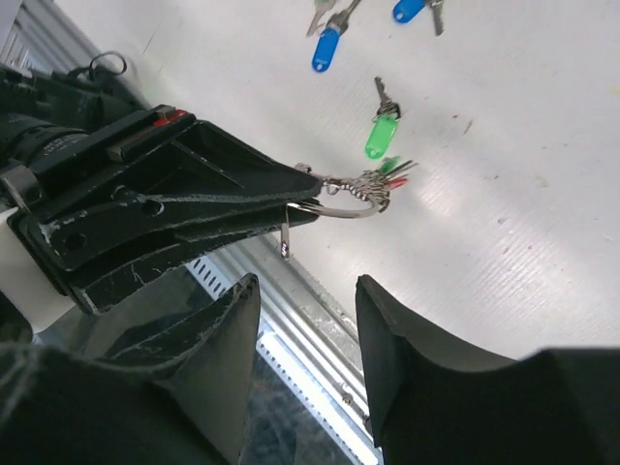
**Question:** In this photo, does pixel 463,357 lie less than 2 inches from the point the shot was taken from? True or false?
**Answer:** False.

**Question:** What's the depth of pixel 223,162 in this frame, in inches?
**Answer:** From the viewpoint of this photo, pixel 223,162 is 8 inches away.

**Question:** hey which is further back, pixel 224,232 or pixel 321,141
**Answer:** Looking at pixel 224,232 and pixel 321,141, the one further back is pixel 321,141.

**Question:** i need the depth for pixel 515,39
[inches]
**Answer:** Pixel 515,39 lies at roughly 14 inches from the camera.

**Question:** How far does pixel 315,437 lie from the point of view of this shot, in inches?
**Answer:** Pixel 315,437 has a depth from the camera of 18 inches.

